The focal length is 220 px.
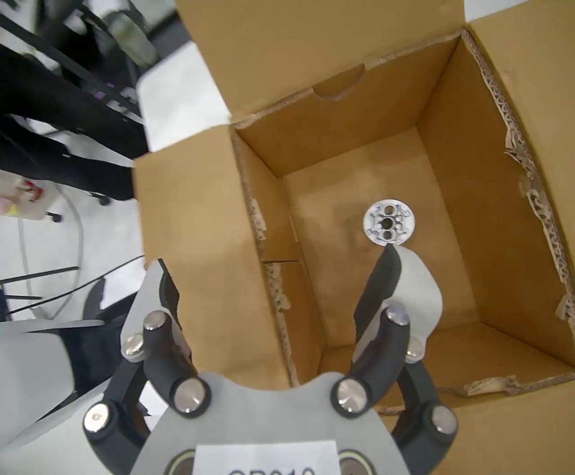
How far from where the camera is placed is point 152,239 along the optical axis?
23.2 cm

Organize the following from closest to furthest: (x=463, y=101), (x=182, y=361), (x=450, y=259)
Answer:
1. (x=182, y=361)
2. (x=463, y=101)
3. (x=450, y=259)

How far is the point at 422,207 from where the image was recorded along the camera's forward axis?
309 mm

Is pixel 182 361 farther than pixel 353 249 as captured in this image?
No

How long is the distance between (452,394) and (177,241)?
283 mm

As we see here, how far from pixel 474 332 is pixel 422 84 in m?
0.304

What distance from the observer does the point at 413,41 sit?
0.186 m

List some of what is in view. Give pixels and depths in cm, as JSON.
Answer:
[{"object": "open brown cardboard box", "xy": [342, 135], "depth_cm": 30.3}]

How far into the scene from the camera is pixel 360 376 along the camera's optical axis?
0.205 ft

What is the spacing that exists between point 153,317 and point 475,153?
29.9cm

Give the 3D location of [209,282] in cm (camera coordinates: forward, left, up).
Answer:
(21.2, 7.4, -4.7)

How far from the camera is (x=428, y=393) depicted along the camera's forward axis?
7.1cm

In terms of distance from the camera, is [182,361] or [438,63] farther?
[438,63]

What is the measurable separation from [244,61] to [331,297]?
317 mm

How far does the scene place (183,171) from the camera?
23.4cm

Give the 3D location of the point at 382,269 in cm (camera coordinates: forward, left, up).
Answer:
(9.4, -4.2, -1.5)

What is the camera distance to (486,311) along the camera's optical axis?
261 millimetres

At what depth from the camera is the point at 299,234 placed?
0.356 meters
